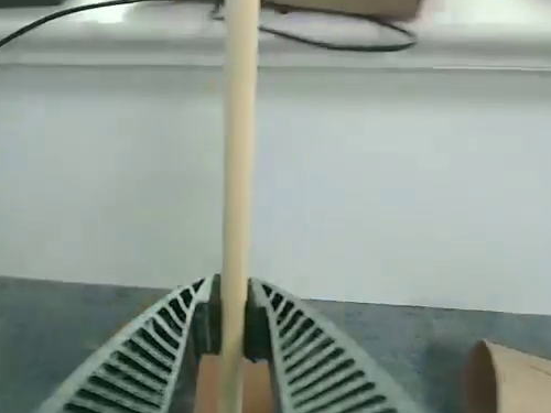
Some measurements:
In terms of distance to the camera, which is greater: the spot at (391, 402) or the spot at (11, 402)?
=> spot at (11, 402)
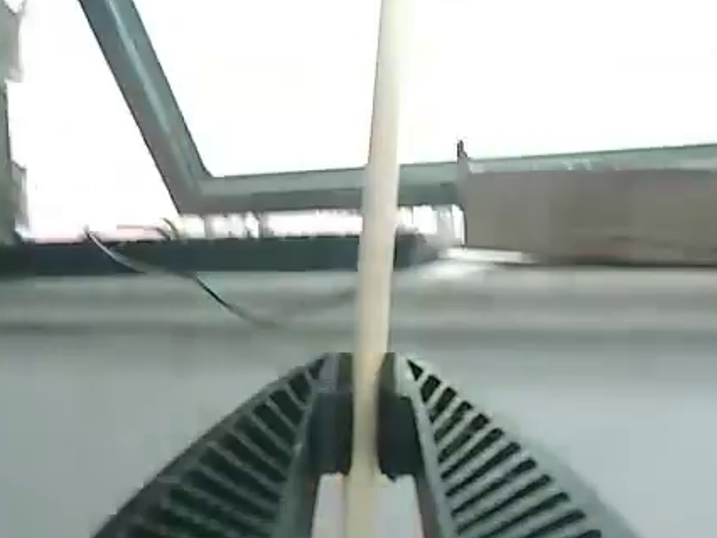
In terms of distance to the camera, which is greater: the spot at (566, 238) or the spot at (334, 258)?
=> spot at (334, 258)
